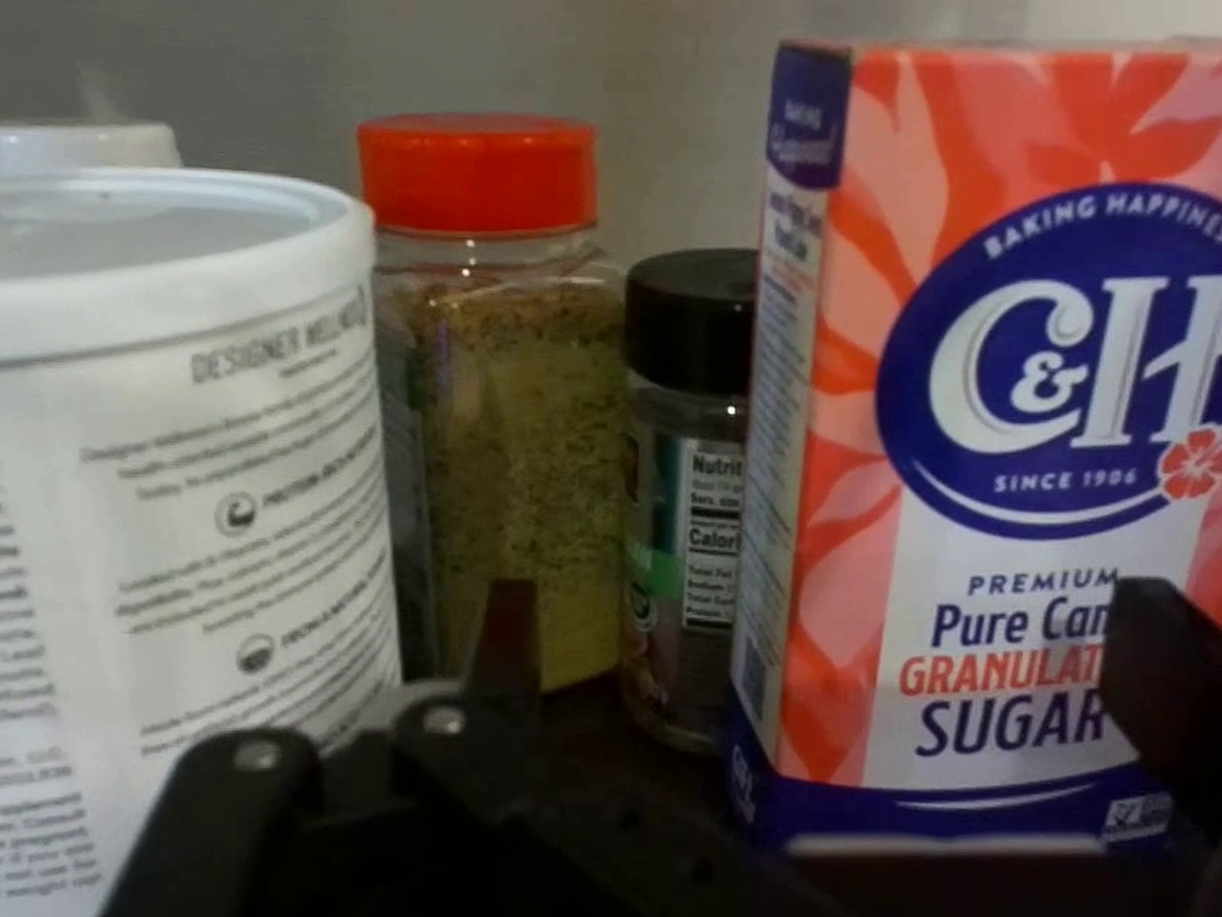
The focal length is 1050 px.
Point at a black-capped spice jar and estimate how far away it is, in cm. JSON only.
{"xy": [686, 284], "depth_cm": 22.8}
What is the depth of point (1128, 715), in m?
0.154
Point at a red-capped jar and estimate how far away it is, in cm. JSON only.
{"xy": [502, 367], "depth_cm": 23.9}
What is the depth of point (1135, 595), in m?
0.152
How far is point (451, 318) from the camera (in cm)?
23.1
